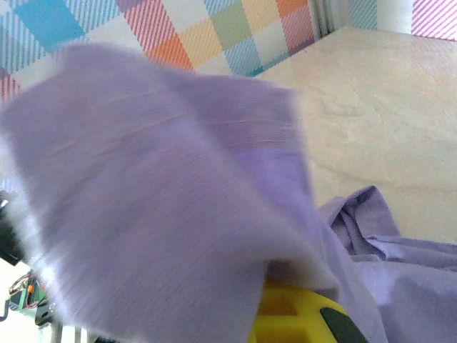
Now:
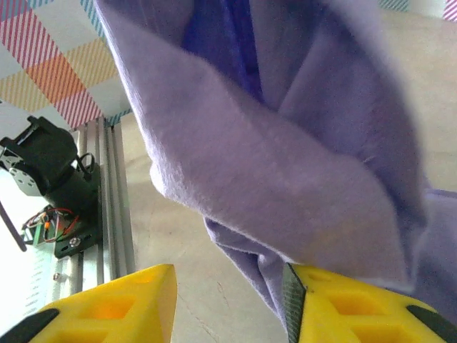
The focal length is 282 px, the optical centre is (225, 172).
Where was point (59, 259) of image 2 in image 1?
[40, 326]
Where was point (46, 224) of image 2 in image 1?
[30, 287]
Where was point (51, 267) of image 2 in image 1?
[31, 336]
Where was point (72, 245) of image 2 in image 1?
[52, 310]
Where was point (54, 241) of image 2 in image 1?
[36, 306]
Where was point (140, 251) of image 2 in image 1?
hidden
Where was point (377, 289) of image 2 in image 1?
on the gripper
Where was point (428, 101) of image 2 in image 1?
[398, 129]
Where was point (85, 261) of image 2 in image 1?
[64, 328]
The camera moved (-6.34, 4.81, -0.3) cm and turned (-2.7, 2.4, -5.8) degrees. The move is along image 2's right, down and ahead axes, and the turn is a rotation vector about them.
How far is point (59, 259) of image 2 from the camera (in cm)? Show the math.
Same point in image 1: (40, 326)
Lens distortion: small
With the camera's turn undone = (40, 326) rotated by (2.7, -2.4, 5.8) degrees = (13, 293)
Shift in x = 13 - 59 = -46 px
Pixels from centre = 13 - 225 = -212 px
Depth = (focal length · move right - pixels from centre · move ahead) / shift = (282 · (-6.34) - (-212) · (-0.3)) / (-46) = (-1787.88 - 63.6) / (-46) = -1851.48 / (-46) = 40.2 cm
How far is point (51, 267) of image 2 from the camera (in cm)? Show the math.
Same point in image 1: (31, 336)
Lens distortion: small
With the camera's turn undone = (31, 336) rotated by (2.7, -2.4, 5.8) degrees = (3, 303)
Shift in x = 3 - 51 = -48 px
Pixels from centre = 3 - 225 = -222 px
Depth = (focal length · move right - pixels from centre · move ahead) / shift = (282 · (-6.34) - (-222) · (-0.3)) / (-48) = (-1787.88 - 66.6) / (-48) = -1854.48 / (-48) = 38.6 cm
